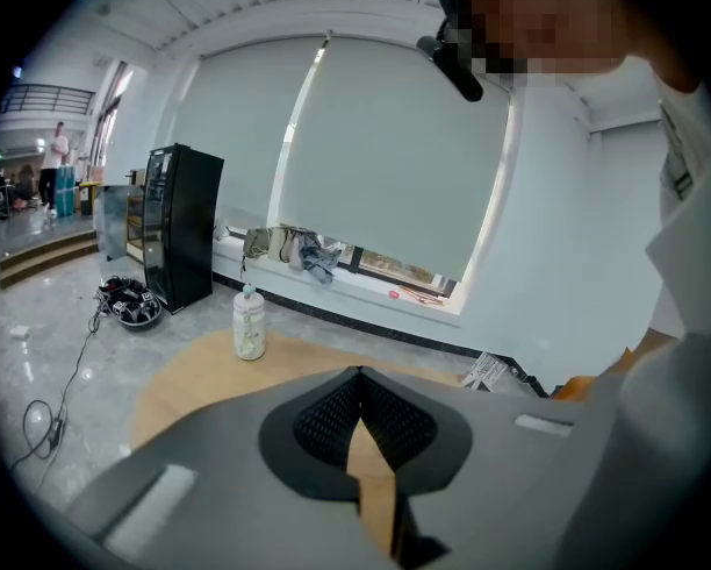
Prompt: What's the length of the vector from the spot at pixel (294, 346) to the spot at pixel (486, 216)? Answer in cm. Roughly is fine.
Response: 164

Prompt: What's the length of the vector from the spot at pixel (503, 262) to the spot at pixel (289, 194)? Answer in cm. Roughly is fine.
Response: 184

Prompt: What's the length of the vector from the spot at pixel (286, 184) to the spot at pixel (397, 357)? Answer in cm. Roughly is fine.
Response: 169

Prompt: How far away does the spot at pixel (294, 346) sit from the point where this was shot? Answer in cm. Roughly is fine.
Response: 50

